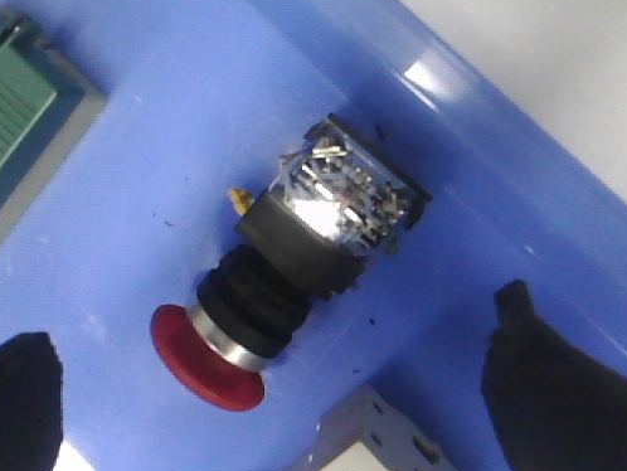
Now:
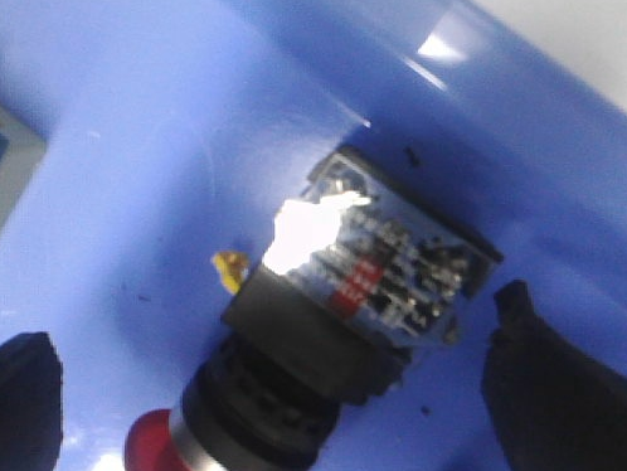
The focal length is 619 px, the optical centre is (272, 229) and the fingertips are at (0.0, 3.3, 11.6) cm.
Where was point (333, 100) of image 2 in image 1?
[328, 85]
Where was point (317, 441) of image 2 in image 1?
[293, 324]
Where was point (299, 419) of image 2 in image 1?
[282, 304]
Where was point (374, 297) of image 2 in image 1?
[343, 220]
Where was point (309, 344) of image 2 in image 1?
[295, 249]
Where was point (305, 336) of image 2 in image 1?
[293, 244]
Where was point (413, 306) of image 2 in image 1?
[369, 228]
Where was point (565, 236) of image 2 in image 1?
[479, 195]
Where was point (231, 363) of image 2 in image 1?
[236, 263]
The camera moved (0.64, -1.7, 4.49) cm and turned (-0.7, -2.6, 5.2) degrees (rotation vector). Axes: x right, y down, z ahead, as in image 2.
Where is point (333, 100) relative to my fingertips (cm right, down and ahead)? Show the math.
In image 1: (328, 85)
Lens distortion: small
With the camera's turn undone = (328, 85) rotated by (0.7, 2.6, -5.2) degrees = (343, 71)
Shift in y = 71 - 100 = -29 px
Pixels from centre = 71 - 229 = -158 px
Depth = (focal length * move down - pixels from centre * move ahead) / shift = (619 * (-1.7) - (-158) * 4.49) / (-29) = (-1052.3 - (-709.42)) / (-29) = -342.88 / (-29) = 11.8 cm
Right of the camera = (x - centre x) * depth / focal length = (333 - 272) * 11.8 / 619 = 1.2 cm
Down from the camera = (y - centre y) * depth / focal length = (100 - 229) * 11.8 / 619 = -2.5 cm
From the fingertips = (right, down, depth) - fingertips = (1.2, -2.5, 11.8) - (0.0, 3.3, 11.6) = (1.2, -5.8, 0.2) cm
Between the fingers? no
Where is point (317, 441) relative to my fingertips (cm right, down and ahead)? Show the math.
In image 1: (293, 324)
Lens distortion: small
With the camera's turn undone = (293, 324) rotated by (0.7, 2.6, -5.2) degrees = (329, 313)
Shift in y = 313 - 441 = -128 px
Pixels from centre = 313 - 229 = 84 px
Depth = (focal length * move down - pixels from centre * move ahead) / shift = (619 * (-1.7) - 84 * 4.49) / (-128) = (-1052.3 - 377.16) / (-128) = -1429.46 / (-128) = 11.2 cm
Right of the camera = (x - centre x) * depth / focal length = (317 - 272) * 11.2 / 619 = 0.8 cm
Down from the camera = (y - centre y) * depth / focal length = (441 - 229) * 11.2 / 619 = 3.8 cm
From the fingertips = (right, down, depth) - fingertips = (0.8, 3.8, 11.2) - (0.0, 3.3, 11.6) = (0.8, 0.5, -0.4) cm
Between the fingers? yes
